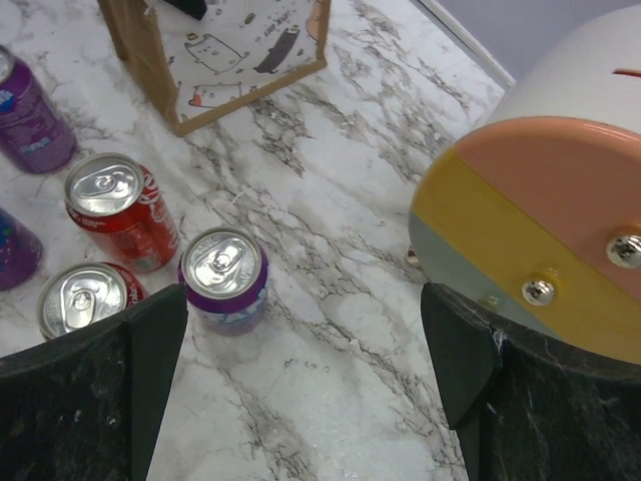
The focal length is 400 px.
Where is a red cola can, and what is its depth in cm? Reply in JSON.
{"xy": [114, 200], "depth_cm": 28.0}
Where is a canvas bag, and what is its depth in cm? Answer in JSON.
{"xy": [198, 69], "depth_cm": 39.0}
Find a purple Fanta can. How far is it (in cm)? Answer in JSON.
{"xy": [21, 248], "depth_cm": 33.6}
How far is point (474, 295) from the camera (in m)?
0.353
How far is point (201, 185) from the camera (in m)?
0.421
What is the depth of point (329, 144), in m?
0.466
